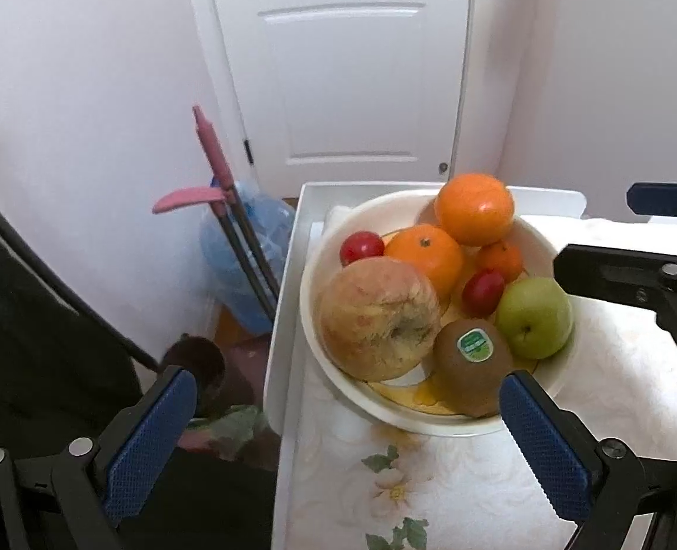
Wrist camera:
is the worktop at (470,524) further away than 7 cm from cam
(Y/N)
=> Y
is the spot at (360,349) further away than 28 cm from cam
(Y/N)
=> N
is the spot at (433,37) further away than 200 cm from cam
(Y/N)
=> N
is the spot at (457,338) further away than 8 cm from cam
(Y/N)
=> Y
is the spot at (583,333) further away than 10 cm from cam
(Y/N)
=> Y
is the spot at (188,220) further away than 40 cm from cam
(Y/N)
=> Y
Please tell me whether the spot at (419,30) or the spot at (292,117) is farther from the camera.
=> The spot at (292,117)
